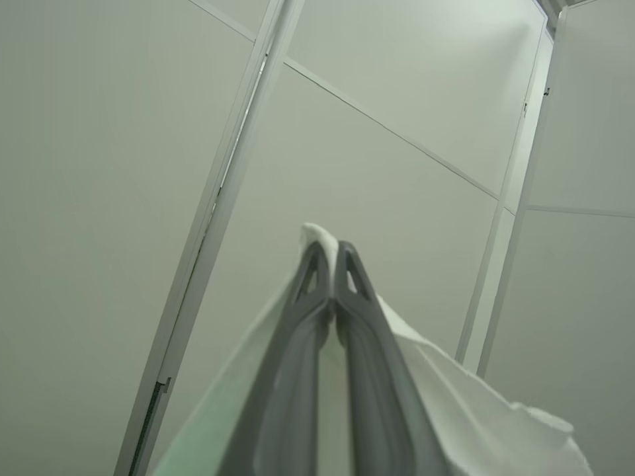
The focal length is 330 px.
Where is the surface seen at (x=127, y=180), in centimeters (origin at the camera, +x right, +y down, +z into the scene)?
(-35.9, -11.0, 63.1)

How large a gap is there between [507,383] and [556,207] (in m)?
0.641

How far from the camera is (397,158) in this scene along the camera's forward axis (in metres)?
0.958

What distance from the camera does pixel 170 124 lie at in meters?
0.658

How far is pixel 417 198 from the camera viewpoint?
1.012 meters

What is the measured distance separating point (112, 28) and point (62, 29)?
3.09 inches

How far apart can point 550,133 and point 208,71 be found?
118.7 centimetres

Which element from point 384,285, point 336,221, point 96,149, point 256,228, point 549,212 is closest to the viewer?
point 96,149

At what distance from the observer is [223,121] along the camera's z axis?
0.707 metres

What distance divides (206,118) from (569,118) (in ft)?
4.063

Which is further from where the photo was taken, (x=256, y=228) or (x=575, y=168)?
(x=575, y=168)

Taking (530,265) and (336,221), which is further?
(530,265)

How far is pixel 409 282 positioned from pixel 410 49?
28.25 inches

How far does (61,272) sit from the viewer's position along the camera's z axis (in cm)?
59.1

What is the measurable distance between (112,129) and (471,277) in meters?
1.174

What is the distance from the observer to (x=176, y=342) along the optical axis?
0.712 meters

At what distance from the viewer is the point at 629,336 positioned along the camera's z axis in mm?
867

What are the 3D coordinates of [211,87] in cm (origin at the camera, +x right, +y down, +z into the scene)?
(-22.3, -32.0, 68.9)

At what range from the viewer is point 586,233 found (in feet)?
3.275

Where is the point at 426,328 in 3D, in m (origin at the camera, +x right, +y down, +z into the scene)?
(0.371, 0.310, 1.088)

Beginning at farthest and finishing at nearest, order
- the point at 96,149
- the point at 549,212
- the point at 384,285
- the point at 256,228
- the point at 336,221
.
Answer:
the point at 549,212, the point at 384,285, the point at 336,221, the point at 256,228, the point at 96,149

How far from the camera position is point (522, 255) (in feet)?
3.677

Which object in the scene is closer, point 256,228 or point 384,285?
point 256,228
